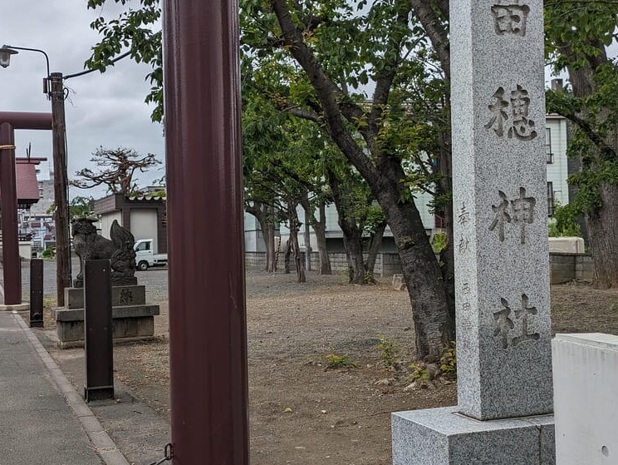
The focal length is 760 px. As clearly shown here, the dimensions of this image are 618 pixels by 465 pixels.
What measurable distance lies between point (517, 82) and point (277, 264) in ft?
121

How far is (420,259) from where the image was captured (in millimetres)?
8819

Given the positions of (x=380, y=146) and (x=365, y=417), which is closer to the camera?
(x=365, y=417)

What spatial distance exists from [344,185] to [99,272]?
16.9 metres

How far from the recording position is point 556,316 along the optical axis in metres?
13.9

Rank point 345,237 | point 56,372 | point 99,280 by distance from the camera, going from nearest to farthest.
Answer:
point 99,280 → point 56,372 → point 345,237

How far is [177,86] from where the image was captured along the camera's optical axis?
2772mm

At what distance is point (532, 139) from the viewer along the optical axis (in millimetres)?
4500

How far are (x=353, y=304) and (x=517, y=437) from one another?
48.7 feet

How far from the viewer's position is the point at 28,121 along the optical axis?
1829 centimetres

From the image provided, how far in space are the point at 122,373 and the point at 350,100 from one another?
4.87 m

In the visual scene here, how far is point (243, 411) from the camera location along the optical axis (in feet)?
9.23

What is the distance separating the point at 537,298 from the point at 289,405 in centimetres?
412

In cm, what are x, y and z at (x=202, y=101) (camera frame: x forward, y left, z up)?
(274, 39, 48)

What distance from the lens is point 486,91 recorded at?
173 inches

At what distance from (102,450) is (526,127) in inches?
167

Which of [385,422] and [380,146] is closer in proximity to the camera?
[385,422]

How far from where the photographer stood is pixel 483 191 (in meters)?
4.34

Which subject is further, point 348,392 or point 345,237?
point 345,237

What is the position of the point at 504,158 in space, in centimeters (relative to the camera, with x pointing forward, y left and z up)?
(441, -110, 42)

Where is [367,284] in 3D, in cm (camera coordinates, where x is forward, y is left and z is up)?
(2489, -188, -170)

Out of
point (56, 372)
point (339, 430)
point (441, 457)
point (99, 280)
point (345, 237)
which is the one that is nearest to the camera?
point (441, 457)

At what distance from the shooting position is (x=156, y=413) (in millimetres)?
7682
